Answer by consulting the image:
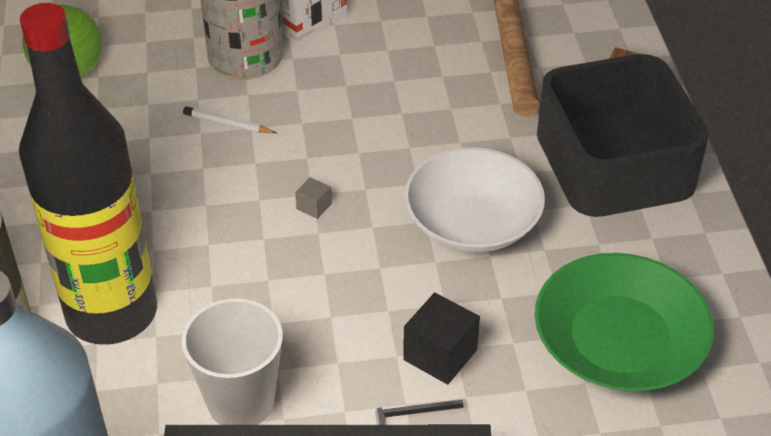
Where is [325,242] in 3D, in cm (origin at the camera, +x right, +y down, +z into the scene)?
(-5.2, 2.1, 115.5)

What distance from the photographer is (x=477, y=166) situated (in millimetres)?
1190

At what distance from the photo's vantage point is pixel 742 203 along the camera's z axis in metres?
2.047

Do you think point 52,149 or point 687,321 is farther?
point 687,321

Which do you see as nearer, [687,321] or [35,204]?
[35,204]

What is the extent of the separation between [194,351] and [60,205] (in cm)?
14.6

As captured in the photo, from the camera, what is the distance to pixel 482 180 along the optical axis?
1190mm

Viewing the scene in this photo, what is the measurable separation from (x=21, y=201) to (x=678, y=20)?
4.825ft

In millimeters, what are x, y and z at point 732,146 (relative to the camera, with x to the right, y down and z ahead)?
(550, -113, 2133)

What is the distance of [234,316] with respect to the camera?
1014 millimetres

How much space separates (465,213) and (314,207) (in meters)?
0.132

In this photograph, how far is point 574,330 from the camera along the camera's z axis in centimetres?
108.3

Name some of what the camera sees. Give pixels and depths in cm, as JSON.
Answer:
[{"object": "bin", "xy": [620, 126], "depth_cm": 125.0}, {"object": "bowl", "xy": [474, 199], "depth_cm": 118.4}]

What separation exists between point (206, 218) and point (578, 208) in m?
0.325

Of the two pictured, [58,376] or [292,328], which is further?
[292,328]

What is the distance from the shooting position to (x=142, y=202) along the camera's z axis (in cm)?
118.8

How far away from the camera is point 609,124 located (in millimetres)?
1252

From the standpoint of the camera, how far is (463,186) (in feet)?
3.905
